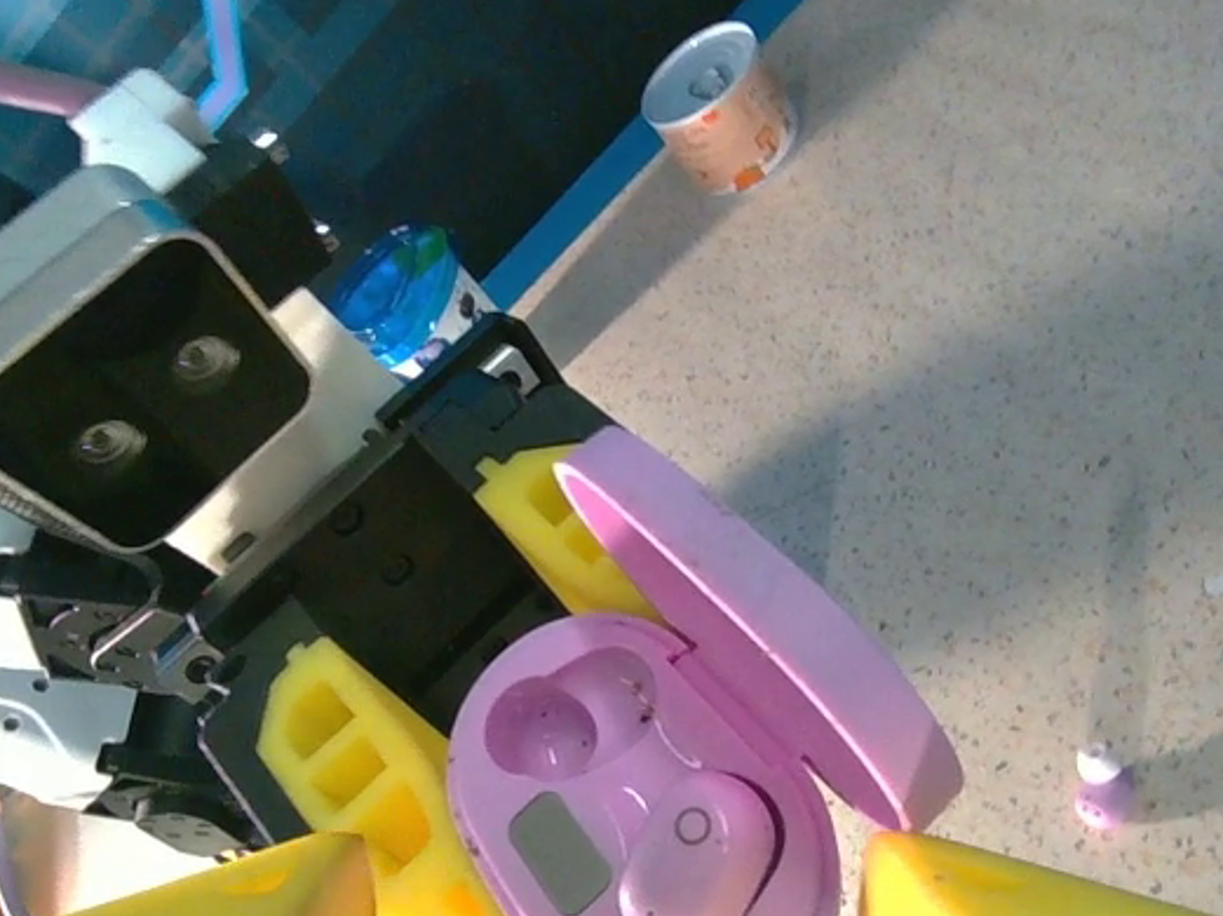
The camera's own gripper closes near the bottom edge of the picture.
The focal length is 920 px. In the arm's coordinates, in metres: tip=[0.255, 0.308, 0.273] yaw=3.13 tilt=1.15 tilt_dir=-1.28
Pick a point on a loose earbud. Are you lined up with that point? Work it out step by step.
Loose earbud: at (1104, 783)
Spot straight below the gripper: (686, 906)
Offset right in the picture ≈ 0.026 m
Offset up in the picture ≈ 0.075 m
Picture right, in the arm's axes = (cos(yaw), sin(yaw)) = (cos(3.13), sin(3.13)) = (-1.000, 0.012)
Picture up, in the arm's axes = (-sin(yaw), cos(yaw)) = (-0.012, -1.000)
Move = offset right · picture right + offset up · picture up = 0.026 · (-1.000, 0.012) + 0.075 · (-0.012, -1.000) = (-0.027, -0.075) m
New position = tip + move = (0.255, 0.308) + (-0.027, -0.075) = (0.228, 0.233) m
Distance to move = √((-0.027)² + (-0.075)²) = 0.080 m
Lined up (within 0.02 m)? 0.080 ≥ 0.02, so no
